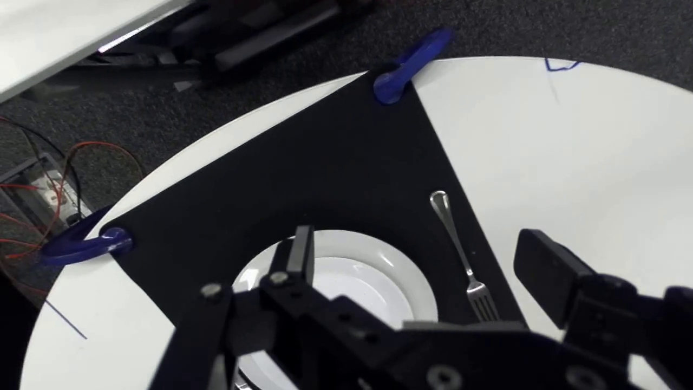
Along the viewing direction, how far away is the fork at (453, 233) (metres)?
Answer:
It's about 0.412 m away.
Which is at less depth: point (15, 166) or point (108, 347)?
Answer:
It's point (108, 347).
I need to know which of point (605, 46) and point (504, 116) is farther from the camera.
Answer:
That would be point (605, 46).
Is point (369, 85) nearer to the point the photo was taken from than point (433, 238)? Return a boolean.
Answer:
true
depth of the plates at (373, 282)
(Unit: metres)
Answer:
Close to 0.410 m.
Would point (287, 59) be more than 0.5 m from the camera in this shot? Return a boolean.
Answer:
true
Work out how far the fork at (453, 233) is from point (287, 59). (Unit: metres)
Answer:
The distance is about 0.816 m.
